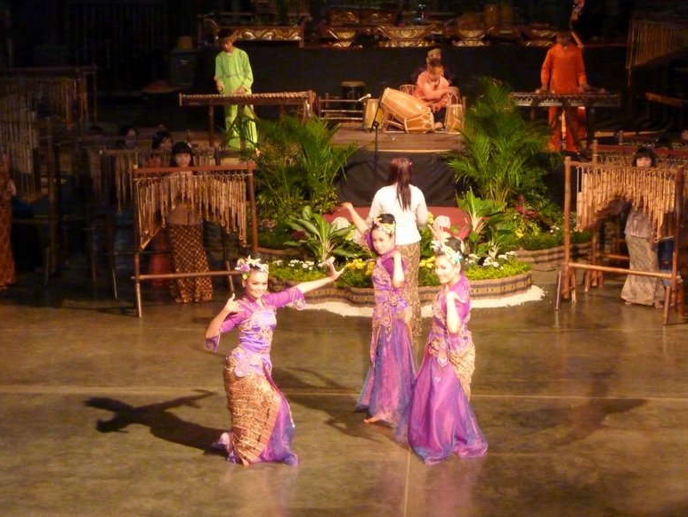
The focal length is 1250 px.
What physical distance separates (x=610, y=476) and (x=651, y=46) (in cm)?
1232

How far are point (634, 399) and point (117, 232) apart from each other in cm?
872

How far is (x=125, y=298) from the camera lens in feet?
42.3

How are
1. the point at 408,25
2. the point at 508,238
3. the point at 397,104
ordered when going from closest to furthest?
the point at 508,238 → the point at 397,104 → the point at 408,25

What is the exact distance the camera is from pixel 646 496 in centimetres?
761

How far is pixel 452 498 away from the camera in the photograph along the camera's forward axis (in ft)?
24.9

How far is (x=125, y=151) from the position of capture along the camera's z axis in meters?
12.4

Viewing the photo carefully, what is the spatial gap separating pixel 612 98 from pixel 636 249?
12.1 feet

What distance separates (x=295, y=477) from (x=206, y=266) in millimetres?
4931

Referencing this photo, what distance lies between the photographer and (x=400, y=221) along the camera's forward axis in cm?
939

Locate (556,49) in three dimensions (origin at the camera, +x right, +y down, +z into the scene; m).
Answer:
(2.86, -2.81, 16.76)

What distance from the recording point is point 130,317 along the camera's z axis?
39.6 ft

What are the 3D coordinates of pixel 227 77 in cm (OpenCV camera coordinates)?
(-160, -248, 1705)

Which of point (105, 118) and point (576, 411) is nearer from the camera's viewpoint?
point (576, 411)

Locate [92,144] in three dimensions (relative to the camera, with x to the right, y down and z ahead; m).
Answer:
(-2.75, -1.24, 13.59)

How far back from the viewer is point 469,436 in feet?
27.0

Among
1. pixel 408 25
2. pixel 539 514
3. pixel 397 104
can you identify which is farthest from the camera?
pixel 408 25

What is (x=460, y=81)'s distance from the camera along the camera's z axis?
2029 centimetres

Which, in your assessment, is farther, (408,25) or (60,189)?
(408,25)

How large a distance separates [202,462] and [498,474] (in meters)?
1.93

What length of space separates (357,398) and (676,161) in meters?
4.37

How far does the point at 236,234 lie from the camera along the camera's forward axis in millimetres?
15330

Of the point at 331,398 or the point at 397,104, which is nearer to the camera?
the point at 331,398
